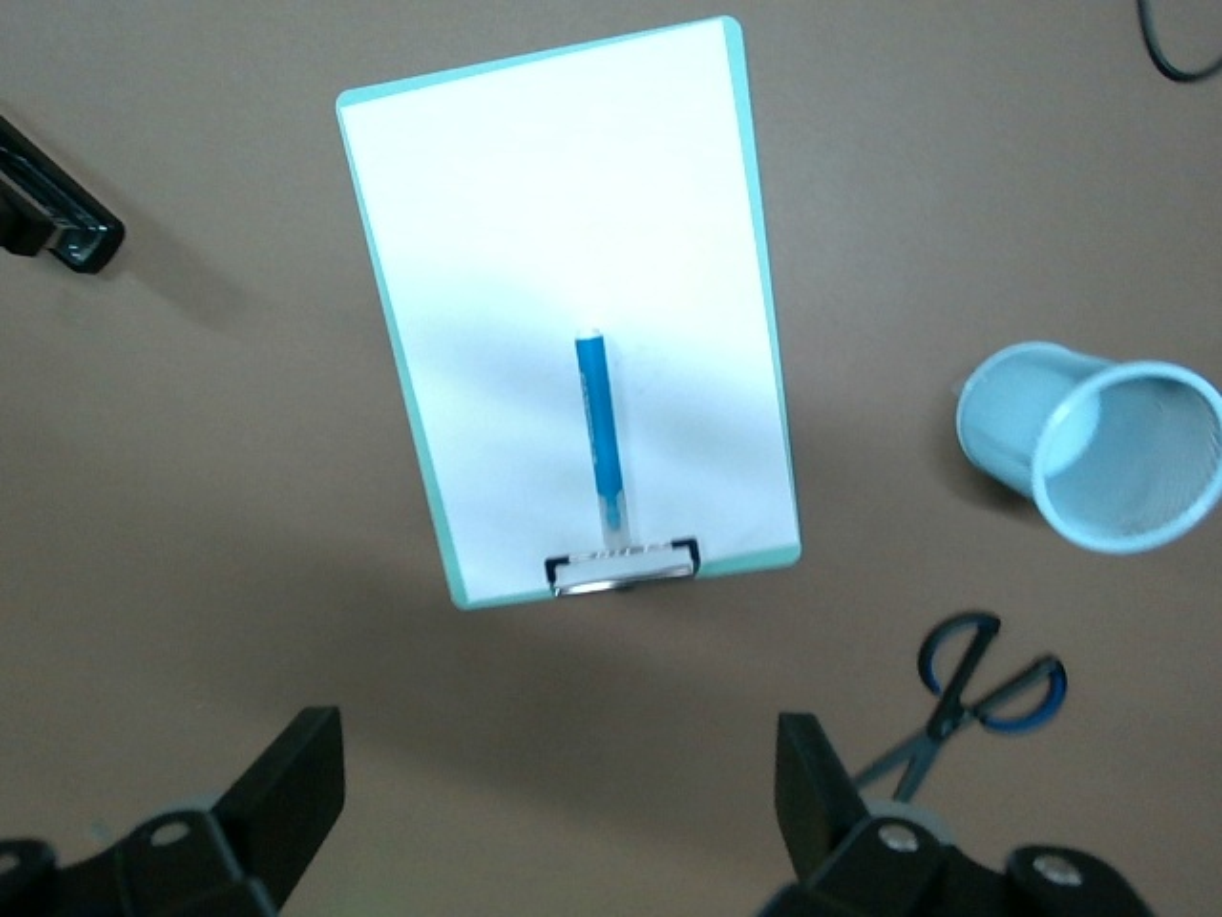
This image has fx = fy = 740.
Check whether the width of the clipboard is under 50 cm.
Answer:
Yes.
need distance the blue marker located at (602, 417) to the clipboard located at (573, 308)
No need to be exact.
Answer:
6 cm.
